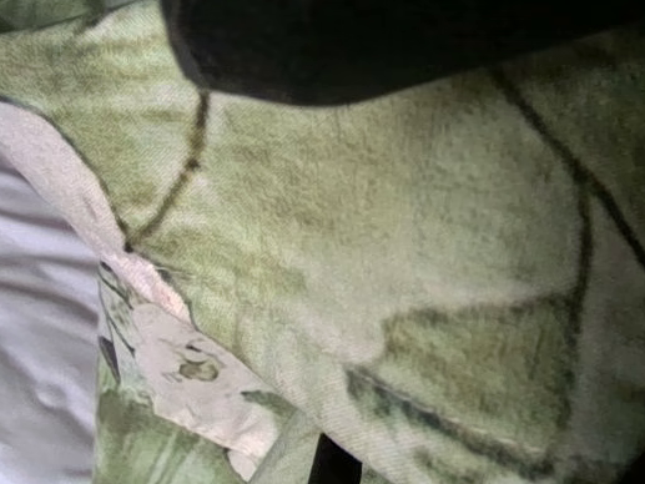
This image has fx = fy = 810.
<question>Which is the more faraway one, pixel column 43, row 251 or pixel column 64, row 437? Use a full sentence.</question>
<answer>Looking at pixel column 43, row 251 and pixel column 64, row 437, the one further back is pixel column 43, row 251.</answer>
<question>What distance separates pixel column 67, row 369 from the camera? Use a full sentence.</question>
<answer>The distance between the lens and pixel column 67, row 369 is 558 mm.</answer>
<question>Distance between pixel column 43, row 251 and pixel column 64, row 437 please
Use a full sentence.</question>
<answer>The straight-line distance between pixel column 43, row 251 and pixel column 64, row 437 is 159 mm.</answer>
<question>Give the depth of pixel column 24, row 438 relative to the camera. Use a full sentence.</question>
<answer>The distance between the lens and pixel column 24, row 438 is 522 mm.</answer>
